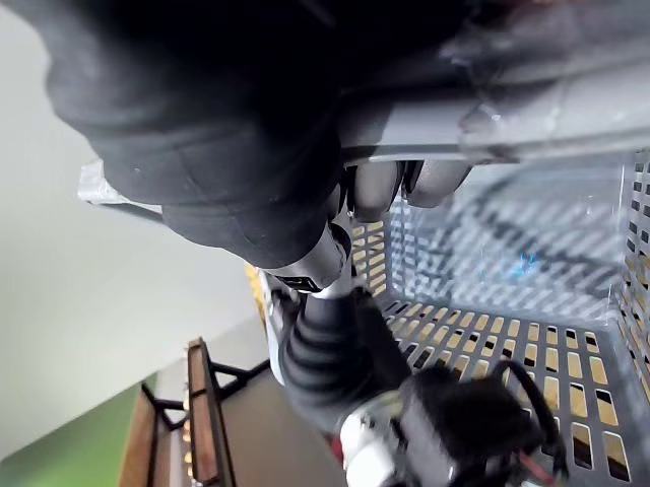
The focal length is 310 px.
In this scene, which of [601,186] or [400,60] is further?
[601,186]

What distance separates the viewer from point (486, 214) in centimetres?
33.5

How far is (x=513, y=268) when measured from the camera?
0.33m

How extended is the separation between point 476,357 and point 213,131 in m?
0.34

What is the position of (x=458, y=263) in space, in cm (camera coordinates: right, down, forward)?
(16.8, 1.1, 36.3)

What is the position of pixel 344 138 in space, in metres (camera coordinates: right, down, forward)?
(0.006, -0.026, 0.070)

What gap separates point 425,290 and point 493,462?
1.023 ft

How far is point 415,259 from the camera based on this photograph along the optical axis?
39.4 centimetres

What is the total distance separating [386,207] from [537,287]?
0.30 metres

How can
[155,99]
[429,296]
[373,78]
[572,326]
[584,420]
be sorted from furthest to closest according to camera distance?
1. [429,296]
2. [572,326]
3. [584,420]
4. [373,78]
5. [155,99]

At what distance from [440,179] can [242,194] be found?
68 mm

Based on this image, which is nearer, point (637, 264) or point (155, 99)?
point (155, 99)

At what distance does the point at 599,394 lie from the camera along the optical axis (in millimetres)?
239

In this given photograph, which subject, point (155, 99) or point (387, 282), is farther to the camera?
point (387, 282)

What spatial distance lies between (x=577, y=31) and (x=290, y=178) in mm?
52

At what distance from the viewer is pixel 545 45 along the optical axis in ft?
0.17

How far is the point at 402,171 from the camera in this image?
10.2 cm

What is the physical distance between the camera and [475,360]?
0.31m

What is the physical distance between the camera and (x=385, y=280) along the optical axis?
1.379ft

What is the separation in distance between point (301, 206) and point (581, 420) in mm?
300

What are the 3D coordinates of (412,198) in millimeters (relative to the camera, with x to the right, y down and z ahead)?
(34, -20, 109)

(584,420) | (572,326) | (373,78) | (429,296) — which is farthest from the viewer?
(429,296)

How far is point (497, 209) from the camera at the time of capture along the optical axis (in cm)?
32.8
